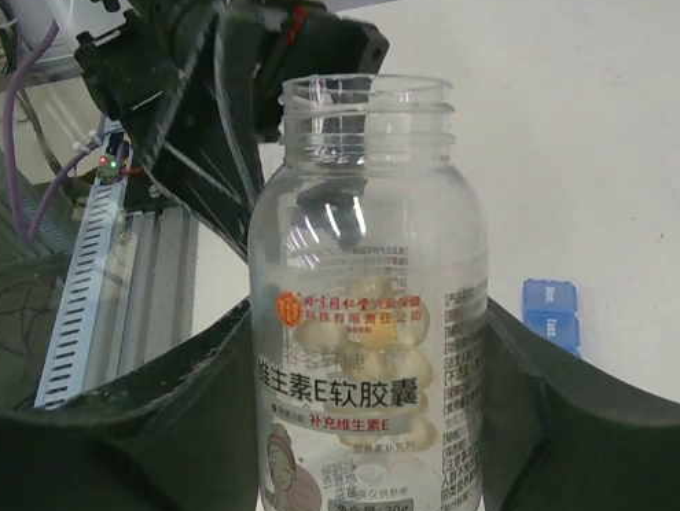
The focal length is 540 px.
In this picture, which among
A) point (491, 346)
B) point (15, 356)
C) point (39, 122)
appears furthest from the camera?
point (15, 356)

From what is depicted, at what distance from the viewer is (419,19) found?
0.71 meters

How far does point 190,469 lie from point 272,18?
0.23 meters

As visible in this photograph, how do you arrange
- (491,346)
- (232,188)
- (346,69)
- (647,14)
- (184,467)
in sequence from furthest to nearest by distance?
(647,14) > (346,69) > (232,188) > (491,346) > (184,467)

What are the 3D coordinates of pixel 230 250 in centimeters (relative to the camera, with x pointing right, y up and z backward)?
(-10.1, 0.5, -50.6)

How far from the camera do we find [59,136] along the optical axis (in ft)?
2.78

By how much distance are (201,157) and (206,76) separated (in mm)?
41

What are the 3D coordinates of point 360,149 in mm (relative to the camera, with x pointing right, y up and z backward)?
(4, 19, -95)

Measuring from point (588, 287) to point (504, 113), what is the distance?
0.23 metres

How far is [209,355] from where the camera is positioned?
9.8 cm

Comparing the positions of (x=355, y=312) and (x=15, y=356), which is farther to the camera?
(x=15, y=356)

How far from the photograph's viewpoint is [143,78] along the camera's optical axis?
0.51m

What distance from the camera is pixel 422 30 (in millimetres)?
689

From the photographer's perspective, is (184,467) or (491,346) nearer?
(184,467)

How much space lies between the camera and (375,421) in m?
0.10

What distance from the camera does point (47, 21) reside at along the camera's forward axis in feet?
2.58

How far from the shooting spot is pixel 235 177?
25.9 centimetres

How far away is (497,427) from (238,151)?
0.18 metres

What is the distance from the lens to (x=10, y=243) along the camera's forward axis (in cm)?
110.7

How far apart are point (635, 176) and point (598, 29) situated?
0.26m

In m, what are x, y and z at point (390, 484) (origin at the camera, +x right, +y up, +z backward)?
(0.009, -0.041, -0.098)

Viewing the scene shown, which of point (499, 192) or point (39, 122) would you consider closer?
point (499, 192)

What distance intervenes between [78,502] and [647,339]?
0.42 meters
